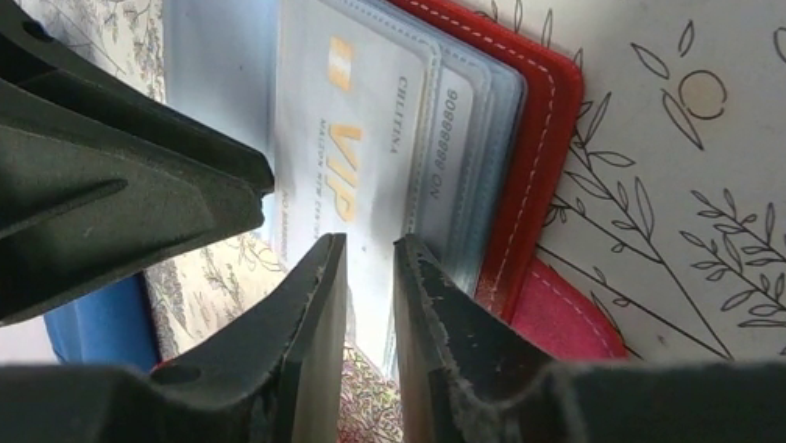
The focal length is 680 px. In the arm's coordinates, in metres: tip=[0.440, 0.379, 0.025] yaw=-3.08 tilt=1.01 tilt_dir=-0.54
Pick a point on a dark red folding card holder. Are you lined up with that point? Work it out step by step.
Dark red folding card holder: at (548, 120)
Spot straight below the gripper: (429, 220)
Error right in the picture ≈ 0.033 m
Error up in the picture ≈ 0.034 m
Picture right, in the arm's axes = (cos(yaw), sin(yaw)) = (cos(-3.08), sin(-3.08)) = (-0.998, -0.062)
Picture up, in the arm's axes = (-sin(yaw), cos(yaw)) = (0.062, -0.998)
Move = error right × picture right + error up × picture up = 0.033 × (-0.998, -0.062) + 0.034 × (0.062, -0.998) = (-0.031, -0.036) m
Goal = tip + move = (0.440, 0.379) + (-0.031, -0.036) = (0.409, 0.343) m
Length of the move = √((-0.031)² + (-0.036)²) = 0.048 m
Lined up (within 0.02 m)? 0.048 ≥ 0.02, so no
